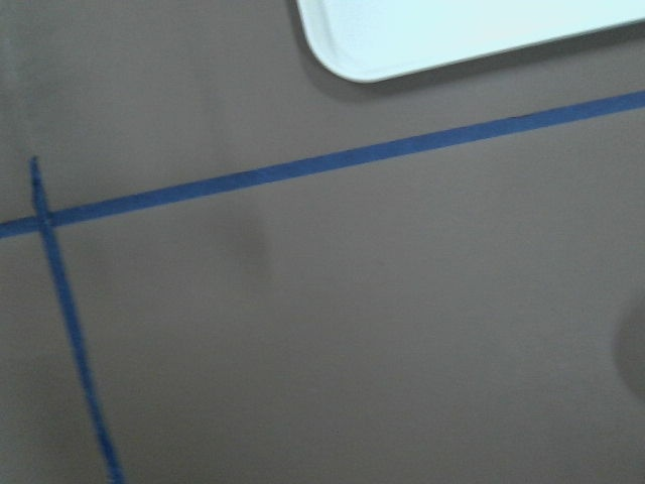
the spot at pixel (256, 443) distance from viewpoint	0.30m
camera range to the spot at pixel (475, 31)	0.28m
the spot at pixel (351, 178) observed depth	0.29m
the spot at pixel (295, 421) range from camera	0.30m
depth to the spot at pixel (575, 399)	0.29m
